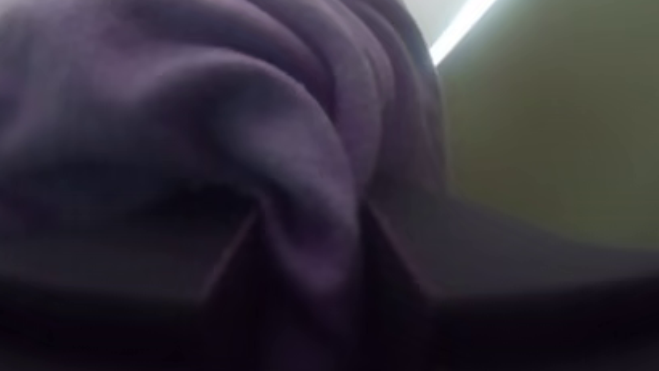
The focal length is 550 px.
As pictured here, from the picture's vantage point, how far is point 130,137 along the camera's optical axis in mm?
70

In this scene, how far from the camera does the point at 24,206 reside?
7.3 cm

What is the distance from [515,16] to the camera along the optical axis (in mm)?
546

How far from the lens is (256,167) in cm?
7.4

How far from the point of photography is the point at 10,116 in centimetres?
7.1

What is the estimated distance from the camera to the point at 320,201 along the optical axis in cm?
7.3

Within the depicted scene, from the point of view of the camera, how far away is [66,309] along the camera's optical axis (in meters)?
0.040

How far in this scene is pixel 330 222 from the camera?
0.073 metres

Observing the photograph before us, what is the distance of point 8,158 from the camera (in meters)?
0.072

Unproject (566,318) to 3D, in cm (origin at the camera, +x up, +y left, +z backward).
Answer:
(-1.2, -2.0, -4.3)
